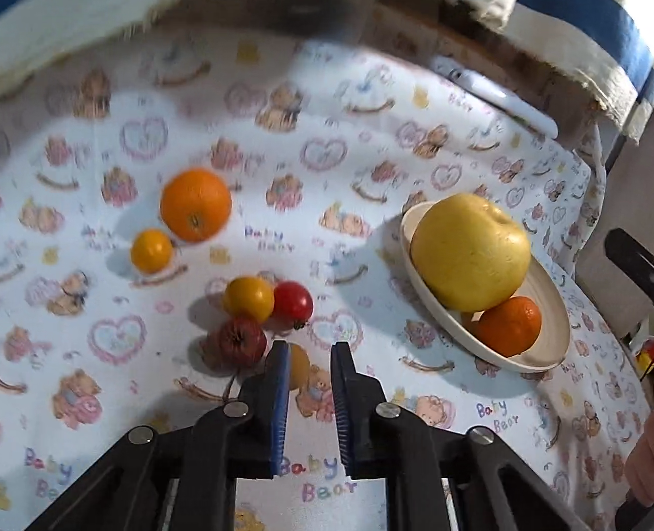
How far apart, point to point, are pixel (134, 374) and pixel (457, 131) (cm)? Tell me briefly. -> About 30 cm, straight-line.
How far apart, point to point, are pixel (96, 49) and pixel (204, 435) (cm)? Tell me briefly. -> About 22 cm, straight-line.
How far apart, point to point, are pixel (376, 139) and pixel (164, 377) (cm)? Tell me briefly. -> About 22 cm, straight-line.
